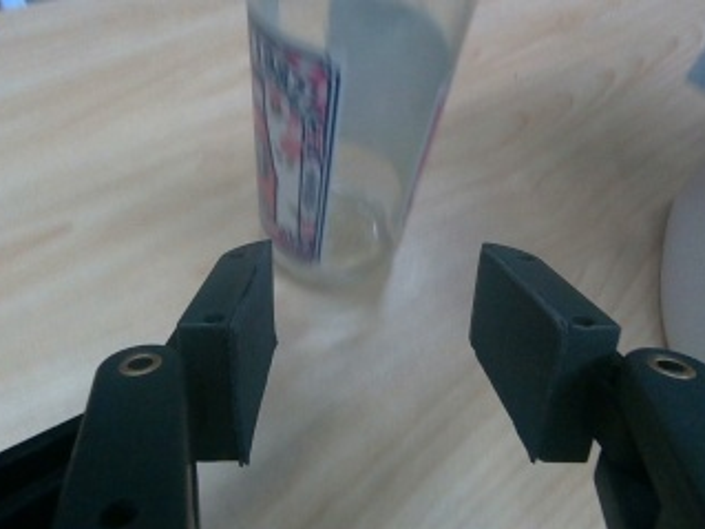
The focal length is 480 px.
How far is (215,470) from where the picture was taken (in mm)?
161

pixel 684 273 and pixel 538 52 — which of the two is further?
pixel 538 52

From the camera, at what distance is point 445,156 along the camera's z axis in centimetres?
26.5

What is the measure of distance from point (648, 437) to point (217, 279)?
2.79 inches

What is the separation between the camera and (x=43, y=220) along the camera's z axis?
0.686 feet

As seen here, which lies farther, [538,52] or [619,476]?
[538,52]

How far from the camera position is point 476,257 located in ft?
0.74

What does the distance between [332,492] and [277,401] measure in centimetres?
3.7

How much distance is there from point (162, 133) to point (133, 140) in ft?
0.05

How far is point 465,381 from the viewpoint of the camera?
0.19 m

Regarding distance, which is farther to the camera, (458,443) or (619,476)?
(458,443)

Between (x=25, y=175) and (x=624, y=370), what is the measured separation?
255 millimetres

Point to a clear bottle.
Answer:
(350, 133)

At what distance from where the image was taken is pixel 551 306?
0.263 ft

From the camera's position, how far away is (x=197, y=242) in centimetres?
21.3

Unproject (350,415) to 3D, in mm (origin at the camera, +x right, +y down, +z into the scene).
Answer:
(-1, 56, 178)

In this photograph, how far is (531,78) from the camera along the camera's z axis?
0.32 meters

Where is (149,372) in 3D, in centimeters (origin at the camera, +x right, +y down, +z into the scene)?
(-2.9, 1.5, 6.6)
